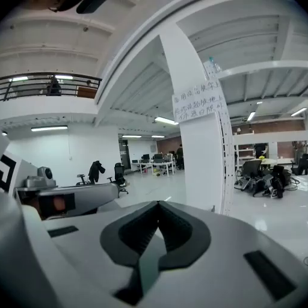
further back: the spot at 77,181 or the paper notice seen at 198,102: The spot at 77,181
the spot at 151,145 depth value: 600 centimeters
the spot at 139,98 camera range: 214 centimeters
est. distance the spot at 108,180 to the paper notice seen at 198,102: 379 centimeters
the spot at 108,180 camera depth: 331 centimeters
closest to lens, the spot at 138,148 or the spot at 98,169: The spot at 98,169
